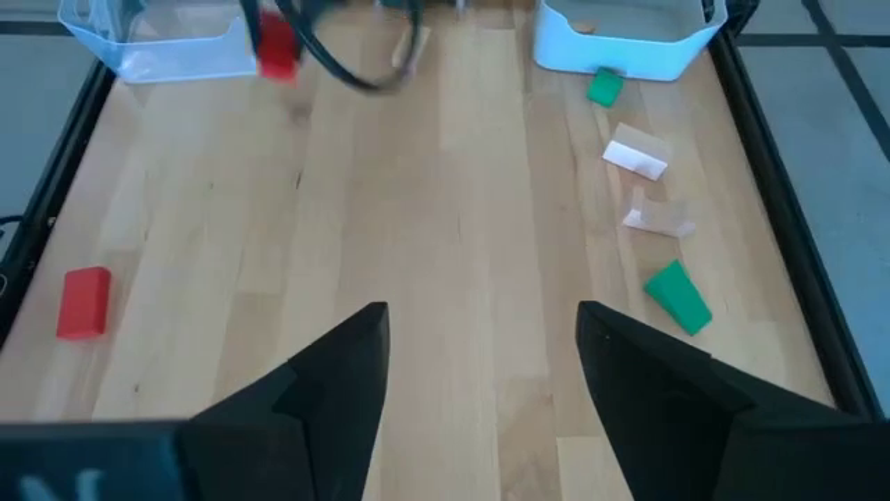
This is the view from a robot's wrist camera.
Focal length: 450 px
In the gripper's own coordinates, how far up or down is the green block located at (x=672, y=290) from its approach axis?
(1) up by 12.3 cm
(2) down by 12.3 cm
(2) down by 12.3 cm
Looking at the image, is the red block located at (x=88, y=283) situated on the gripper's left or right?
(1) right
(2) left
(2) left
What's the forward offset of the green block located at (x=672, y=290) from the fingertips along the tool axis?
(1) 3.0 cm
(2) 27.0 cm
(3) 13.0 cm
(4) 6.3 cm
(2) 27.0 cm
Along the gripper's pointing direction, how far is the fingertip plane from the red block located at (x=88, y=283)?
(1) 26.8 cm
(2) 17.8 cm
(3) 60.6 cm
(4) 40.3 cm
(1) 26.8 cm
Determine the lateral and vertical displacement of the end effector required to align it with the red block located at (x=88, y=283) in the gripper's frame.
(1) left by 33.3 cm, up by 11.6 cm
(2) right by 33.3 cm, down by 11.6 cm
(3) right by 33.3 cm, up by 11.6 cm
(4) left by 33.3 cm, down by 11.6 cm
(4) left by 33.3 cm, down by 11.6 cm
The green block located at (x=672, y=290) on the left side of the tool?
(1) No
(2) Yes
(1) No
